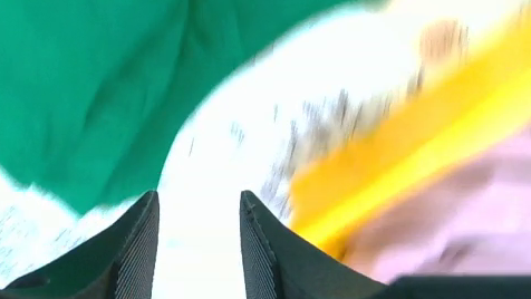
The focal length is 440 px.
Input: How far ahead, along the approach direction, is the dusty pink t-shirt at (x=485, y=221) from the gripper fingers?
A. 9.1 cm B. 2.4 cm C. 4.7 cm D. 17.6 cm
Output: B
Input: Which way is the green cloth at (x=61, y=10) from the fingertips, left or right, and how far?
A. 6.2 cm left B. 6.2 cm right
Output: A
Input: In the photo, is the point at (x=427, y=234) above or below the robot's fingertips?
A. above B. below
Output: B
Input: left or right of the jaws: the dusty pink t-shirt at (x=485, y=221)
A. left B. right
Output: B
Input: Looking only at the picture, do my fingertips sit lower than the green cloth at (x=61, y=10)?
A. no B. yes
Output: B
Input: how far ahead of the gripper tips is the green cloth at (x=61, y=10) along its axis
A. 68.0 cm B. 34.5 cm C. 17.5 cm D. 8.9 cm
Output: D
